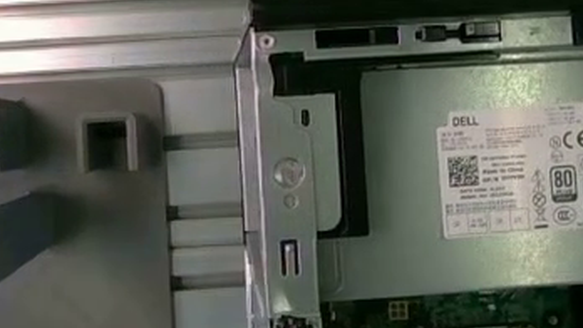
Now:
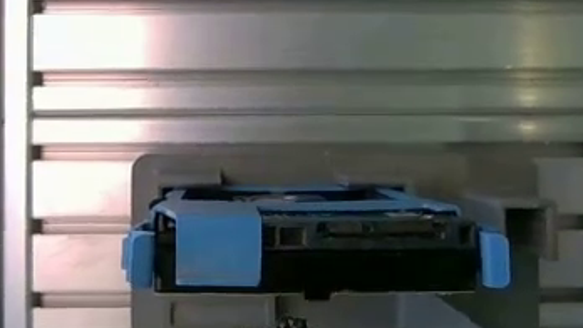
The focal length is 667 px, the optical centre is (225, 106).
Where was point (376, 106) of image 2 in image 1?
[10, 39]
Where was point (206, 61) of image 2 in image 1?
out of view
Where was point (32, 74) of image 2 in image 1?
out of view
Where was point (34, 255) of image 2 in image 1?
out of view
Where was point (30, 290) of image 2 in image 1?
out of view
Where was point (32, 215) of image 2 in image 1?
out of view
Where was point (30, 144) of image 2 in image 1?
out of view
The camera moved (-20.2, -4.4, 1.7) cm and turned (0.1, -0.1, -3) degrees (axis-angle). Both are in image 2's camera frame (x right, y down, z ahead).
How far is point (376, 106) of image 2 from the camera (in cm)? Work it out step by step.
Same point in image 1: (10, 39)
Lens distortion: small
Corrected for the turn = (10, 39) rotated by (-0.1, 0.1, 3) degrees = (15, 29)
Parallax in x = 15 - 376 = -361 px
Pixels from centre = 15 - 225 = -210 px
Depth = (focal length * move right - pixels from centre * move ahead) / parallax = (667 * (-20.2) - (-210) * 1.7) / (-361) = (-13473.4 - (-357)) / (-361) = -13116.4 / (-361) = 36.3 cm
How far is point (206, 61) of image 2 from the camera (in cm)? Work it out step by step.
Same point in image 1: out of view, so can't triangulate
Depth ≈ 36.2 cm
